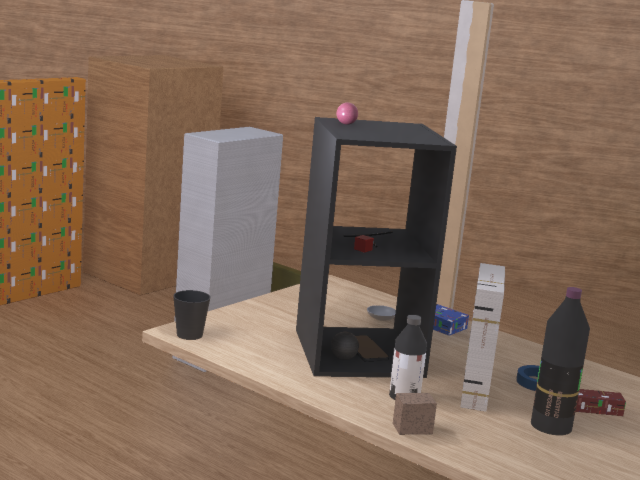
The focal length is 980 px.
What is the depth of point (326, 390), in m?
2.180
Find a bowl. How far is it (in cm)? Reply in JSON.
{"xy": [381, 312], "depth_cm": 268.6}
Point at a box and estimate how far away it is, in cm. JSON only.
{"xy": [483, 337], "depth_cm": 210.6}
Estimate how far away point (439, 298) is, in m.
3.714
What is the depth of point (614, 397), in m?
2.193
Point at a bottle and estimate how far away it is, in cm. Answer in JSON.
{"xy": [561, 367], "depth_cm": 202.7}
